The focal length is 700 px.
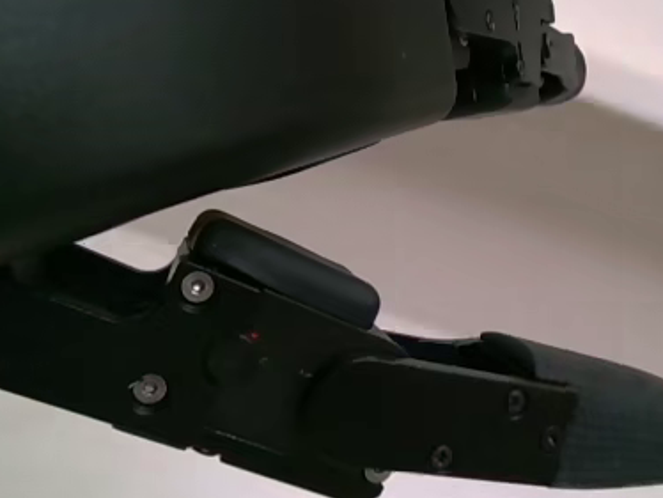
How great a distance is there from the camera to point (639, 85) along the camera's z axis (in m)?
0.454

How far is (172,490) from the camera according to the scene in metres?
0.324

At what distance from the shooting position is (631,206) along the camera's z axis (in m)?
0.467

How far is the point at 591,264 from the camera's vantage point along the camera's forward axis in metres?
0.474

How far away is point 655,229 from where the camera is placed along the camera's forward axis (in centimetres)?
46.9

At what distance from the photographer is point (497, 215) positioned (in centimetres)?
47.1

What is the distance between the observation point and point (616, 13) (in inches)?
17.77

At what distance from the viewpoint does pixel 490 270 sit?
1.559 ft

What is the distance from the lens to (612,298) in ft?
1.562
